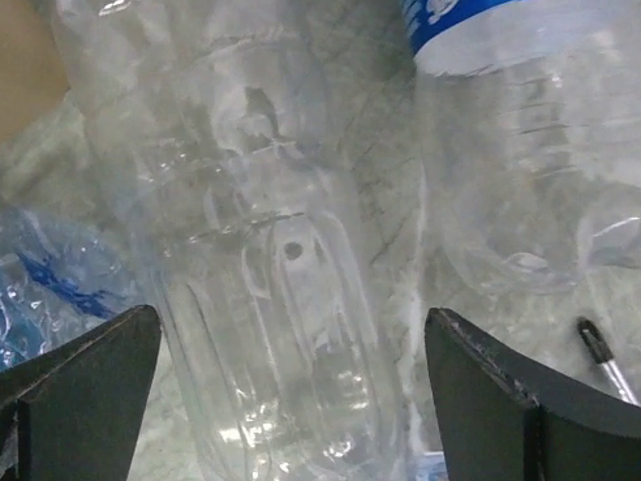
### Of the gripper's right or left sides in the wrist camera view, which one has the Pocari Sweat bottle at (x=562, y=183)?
Right.

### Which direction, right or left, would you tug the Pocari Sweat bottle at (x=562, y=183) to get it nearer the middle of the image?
Left.

